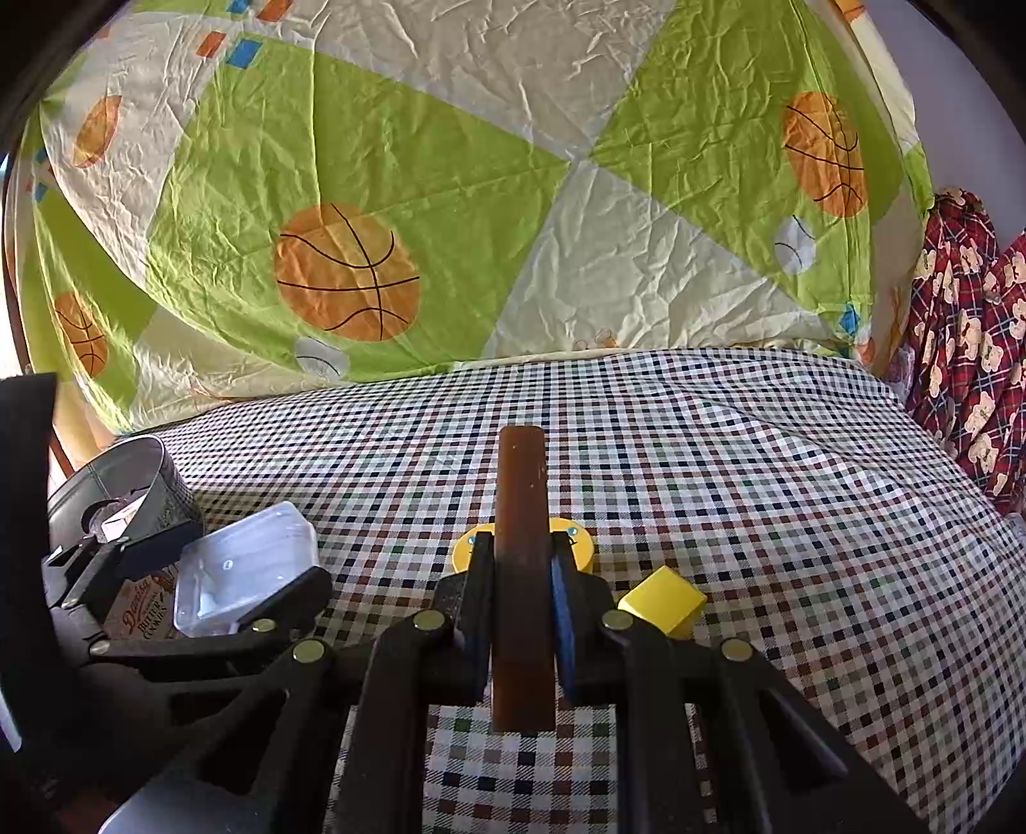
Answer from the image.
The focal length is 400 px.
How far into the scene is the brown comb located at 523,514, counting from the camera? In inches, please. The brown comb located at 523,514 sits about 4.5 in away.
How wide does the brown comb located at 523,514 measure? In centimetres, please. Around 1.5 cm, I'd say.
